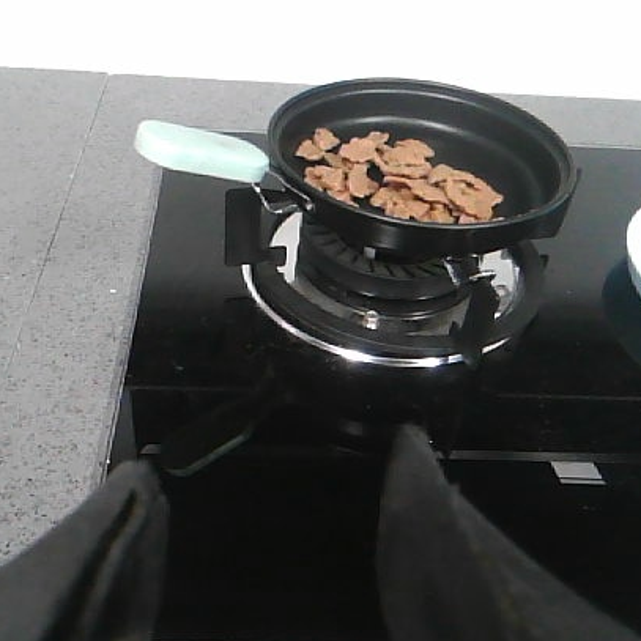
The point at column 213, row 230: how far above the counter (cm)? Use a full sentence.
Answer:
Measured up from the counter, the point at column 213, row 230 is at 0.0 centimetres.
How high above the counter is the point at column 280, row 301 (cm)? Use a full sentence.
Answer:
Relative to the counter, the height of the point at column 280, row 301 is 1.8 centimetres.
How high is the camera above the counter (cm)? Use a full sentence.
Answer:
The camera is 29.0 centimetres above the counter.
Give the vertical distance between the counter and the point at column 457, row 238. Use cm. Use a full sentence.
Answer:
Relative to the counter, the height of the point at column 457, row 238 is 8.8 centimetres.
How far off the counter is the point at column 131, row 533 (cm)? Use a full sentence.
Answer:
Relative to the counter, the height of the point at column 131, row 533 is 20.4 centimetres.
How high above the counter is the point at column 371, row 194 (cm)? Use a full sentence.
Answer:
The point at column 371, row 194 is 7.0 centimetres above the counter.
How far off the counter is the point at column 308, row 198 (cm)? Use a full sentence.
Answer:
Measured up from the counter, the point at column 308, row 198 is at 8.6 centimetres.
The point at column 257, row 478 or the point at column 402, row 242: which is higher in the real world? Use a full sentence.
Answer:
Of the point at column 257, row 478 and the point at column 402, row 242, the point at column 402, row 242 is higher.
